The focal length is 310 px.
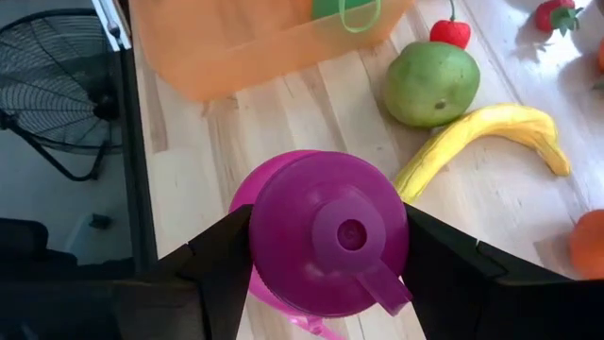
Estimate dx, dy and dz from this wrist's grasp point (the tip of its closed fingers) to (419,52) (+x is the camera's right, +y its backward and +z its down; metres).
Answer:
(0.085, -0.138, -0.111)

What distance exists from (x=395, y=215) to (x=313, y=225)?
2.7 cm

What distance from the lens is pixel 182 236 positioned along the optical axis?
10.63 inches

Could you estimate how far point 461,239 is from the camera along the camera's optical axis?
0.076 m

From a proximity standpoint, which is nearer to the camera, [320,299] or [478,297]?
[478,297]

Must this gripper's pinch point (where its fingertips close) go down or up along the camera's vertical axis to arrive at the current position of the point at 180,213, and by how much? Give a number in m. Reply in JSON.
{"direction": "down", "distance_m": 0.023}

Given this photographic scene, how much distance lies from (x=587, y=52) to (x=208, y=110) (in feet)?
1.327

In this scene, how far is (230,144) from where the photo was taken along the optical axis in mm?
296

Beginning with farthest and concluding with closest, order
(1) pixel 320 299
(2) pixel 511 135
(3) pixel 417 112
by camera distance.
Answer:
(2) pixel 511 135, (3) pixel 417 112, (1) pixel 320 299

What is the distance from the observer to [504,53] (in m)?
0.327

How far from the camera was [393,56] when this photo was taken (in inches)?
12.85

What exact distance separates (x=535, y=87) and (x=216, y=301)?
375mm

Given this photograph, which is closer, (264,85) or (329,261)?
(329,261)

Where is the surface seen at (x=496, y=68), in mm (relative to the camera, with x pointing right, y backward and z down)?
(206, -321, -104)

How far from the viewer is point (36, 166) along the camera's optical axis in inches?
43.29

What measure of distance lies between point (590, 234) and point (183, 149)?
1.135ft

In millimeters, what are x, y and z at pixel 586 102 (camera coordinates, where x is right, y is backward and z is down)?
(289, -308, -66)

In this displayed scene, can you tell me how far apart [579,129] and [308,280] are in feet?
1.162

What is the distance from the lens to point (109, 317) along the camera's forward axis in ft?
0.121

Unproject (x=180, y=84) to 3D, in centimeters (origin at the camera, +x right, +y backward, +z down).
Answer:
(-10.6, -27.1, -7.3)

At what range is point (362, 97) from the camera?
0.311 m

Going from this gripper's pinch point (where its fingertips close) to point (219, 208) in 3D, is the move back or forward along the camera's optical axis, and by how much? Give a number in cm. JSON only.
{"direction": "forward", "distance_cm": 16.8}

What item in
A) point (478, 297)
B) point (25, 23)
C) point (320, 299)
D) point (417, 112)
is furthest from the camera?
point (25, 23)

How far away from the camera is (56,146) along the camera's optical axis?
982mm

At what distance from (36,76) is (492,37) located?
1.012 meters

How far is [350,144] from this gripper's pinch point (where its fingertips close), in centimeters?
19.5

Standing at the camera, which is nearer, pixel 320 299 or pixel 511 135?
pixel 320 299
